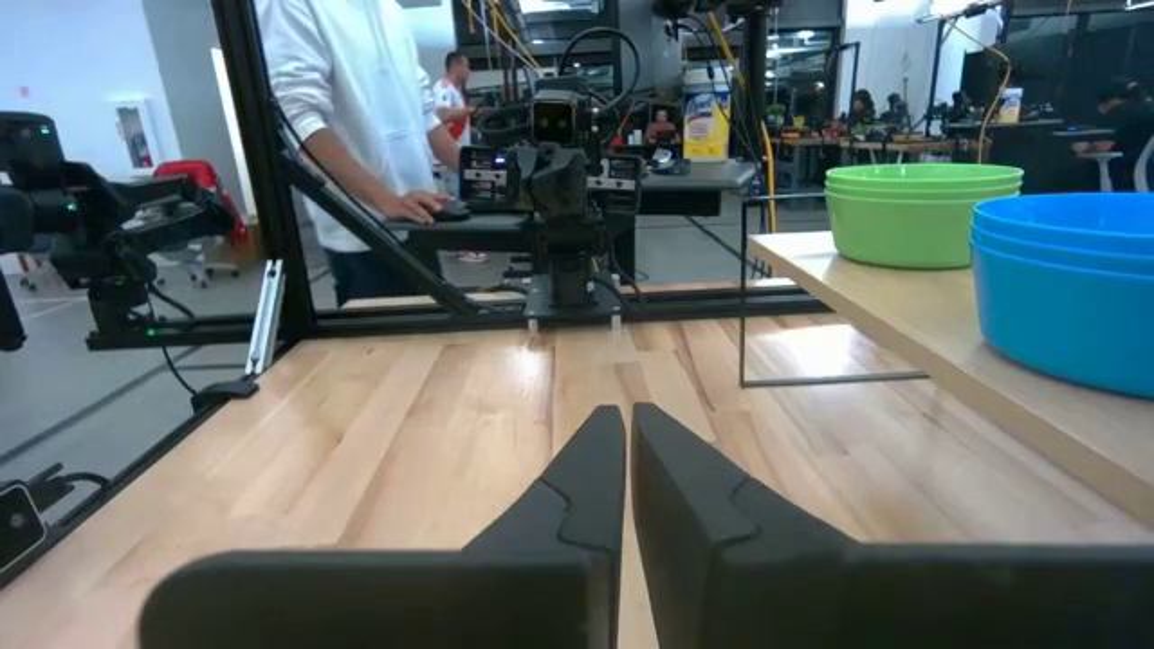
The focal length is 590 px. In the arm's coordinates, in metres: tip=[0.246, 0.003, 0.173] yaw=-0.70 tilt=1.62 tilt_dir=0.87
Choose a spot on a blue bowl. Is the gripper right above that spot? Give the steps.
Blue bowl: pixel (1064, 316)
Going straight down, the gripper lands: below the image
Offset right in the image ≈ 0.168 m
Offset up in the image ≈ 0.103 m
Image right, in the arm's axes = (cos(yaw), sin(yaw)) = (cos(-0.70), sin(-0.70)) = (0.765, -0.644)
Image up, in the arm's axes = (-sin(yaw), cos(yaw)) = (0.644, 0.765)
Move = offset right × image right + offset up × image up = 0.168 × (0.765, -0.644) + 0.103 × (0.644, 0.765) = (0.195, -0.029) m
New position = tip + move = (0.246, 0.003) + (0.195, -0.029) = (0.441, -0.026) m
Distance to move = √(0.195² + (-0.029)²) = 0.197 m
Lined up (within 0.02 m)? 0.197 ≥ 0.02, so no
